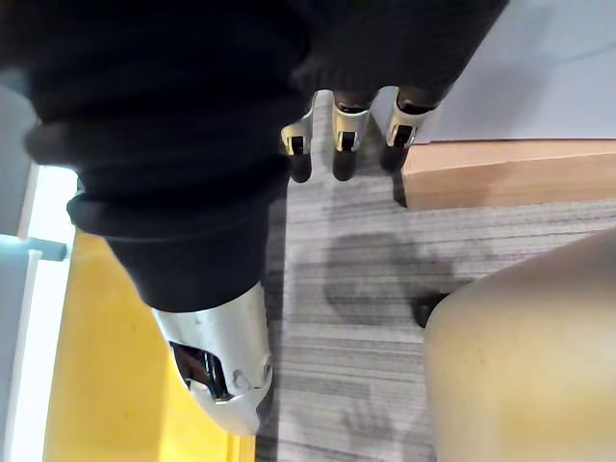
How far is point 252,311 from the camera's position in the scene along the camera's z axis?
0.08 meters

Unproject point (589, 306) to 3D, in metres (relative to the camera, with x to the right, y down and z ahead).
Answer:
(0.118, 0.027, 0.118)

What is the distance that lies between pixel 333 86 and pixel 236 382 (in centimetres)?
8.5

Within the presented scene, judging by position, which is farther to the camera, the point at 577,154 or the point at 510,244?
the point at 510,244

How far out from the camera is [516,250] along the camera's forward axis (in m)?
0.53

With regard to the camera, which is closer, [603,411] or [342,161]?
[603,411]

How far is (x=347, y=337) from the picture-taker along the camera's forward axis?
608 mm

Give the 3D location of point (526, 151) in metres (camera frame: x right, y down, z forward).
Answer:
(0.239, -0.095, 0.309)

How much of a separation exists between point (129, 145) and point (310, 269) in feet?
2.07

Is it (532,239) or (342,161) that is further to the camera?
(532,239)

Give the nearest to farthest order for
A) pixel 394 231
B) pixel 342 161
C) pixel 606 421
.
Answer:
pixel 606 421 < pixel 342 161 < pixel 394 231

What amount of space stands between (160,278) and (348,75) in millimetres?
63

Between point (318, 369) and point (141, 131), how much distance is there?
639 mm

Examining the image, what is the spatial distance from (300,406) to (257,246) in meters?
0.64

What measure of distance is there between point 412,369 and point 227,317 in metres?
0.57

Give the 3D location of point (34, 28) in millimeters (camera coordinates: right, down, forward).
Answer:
(-36, -29, 38)

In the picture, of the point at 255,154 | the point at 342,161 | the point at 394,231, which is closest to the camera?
the point at 255,154

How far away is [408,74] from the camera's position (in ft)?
0.24

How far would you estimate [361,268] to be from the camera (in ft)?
2.07

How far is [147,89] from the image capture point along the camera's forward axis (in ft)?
0.14

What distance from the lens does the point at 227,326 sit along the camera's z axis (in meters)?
0.07

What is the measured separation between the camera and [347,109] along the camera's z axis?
13.5cm

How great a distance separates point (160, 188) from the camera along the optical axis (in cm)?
5.3
